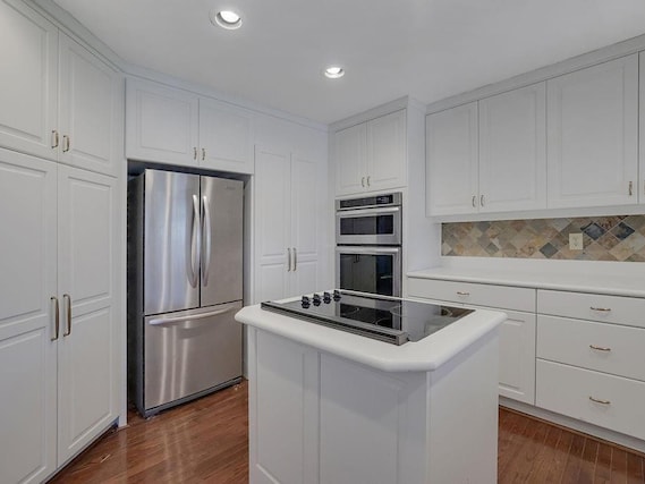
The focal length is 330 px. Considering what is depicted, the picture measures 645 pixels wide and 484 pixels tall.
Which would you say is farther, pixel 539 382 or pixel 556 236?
pixel 556 236

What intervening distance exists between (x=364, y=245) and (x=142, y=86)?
6.87ft

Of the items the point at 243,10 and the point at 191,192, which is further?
the point at 191,192

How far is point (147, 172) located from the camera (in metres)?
2.21

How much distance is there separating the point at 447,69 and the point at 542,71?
655 millimetres

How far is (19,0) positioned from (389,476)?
238cm

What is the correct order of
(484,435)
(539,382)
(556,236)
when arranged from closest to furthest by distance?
1. (484,435)
2. (539,382)
3. (556,236)

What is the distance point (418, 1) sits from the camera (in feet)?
5.27

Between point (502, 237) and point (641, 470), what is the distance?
65.0 inches

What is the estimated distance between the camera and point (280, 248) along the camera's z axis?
9.78 ft

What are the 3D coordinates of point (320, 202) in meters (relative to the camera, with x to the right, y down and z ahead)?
(-0.02, -0.40, 3.30)

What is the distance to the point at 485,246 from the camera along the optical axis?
9.44 feet

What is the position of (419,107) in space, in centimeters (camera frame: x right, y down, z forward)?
(84, -117, 283)

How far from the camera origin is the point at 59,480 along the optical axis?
168cm

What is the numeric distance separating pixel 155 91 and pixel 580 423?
11.5 feet

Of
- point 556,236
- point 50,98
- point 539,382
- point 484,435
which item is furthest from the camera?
point 556,236

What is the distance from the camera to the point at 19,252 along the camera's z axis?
1464 mm

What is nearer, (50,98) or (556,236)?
(50,98)

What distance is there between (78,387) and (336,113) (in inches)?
109

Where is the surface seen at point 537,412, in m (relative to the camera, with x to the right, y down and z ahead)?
(1.44, 1.14, 2.17)

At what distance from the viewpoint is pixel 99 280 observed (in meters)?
1.93

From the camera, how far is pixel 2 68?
1.39 meters

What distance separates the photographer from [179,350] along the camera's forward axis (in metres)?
2.38
